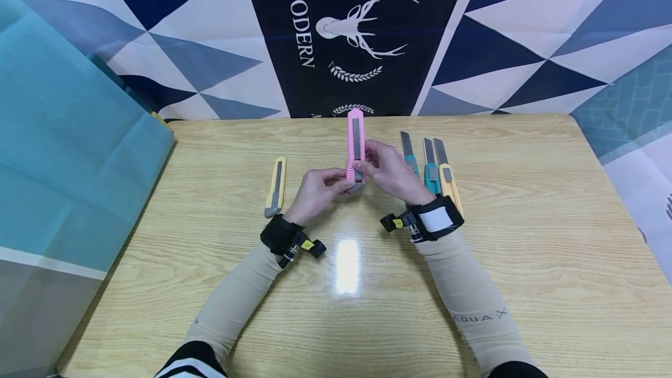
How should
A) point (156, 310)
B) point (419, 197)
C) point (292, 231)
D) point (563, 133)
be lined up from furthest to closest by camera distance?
point (563, 133) > point (156, 310) > point (292, 231) > point (419, 197)

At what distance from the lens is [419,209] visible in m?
0.352

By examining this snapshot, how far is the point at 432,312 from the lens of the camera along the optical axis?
0.407m

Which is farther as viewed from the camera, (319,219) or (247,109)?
(247,109)

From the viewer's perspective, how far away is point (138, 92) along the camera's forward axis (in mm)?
558

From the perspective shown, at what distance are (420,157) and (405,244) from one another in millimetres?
216

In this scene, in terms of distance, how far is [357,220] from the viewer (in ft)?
1.625

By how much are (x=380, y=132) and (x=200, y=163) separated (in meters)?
0.436

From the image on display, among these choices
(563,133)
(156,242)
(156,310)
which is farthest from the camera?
(563,133)

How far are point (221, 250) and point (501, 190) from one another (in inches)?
22.49

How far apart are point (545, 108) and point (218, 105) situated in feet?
2.507

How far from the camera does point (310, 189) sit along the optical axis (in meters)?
0.407

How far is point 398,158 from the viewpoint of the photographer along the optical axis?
1.209ft

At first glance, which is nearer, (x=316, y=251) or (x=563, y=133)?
(x=316, y=251)

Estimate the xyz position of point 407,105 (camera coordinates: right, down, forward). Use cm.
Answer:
(18.7, -21.5, 58.0)

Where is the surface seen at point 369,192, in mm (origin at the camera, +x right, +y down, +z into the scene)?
(87, 8, 519)

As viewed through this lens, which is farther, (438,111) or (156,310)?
(438,111)

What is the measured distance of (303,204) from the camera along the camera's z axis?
0.400 m

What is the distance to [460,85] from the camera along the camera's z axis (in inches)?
19.98

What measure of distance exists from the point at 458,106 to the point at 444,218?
372 millimetres

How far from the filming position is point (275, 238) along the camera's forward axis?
385 mm

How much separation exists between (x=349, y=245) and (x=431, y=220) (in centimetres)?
17.9

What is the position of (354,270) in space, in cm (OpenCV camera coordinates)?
(4.8, 16.3, 44.7)
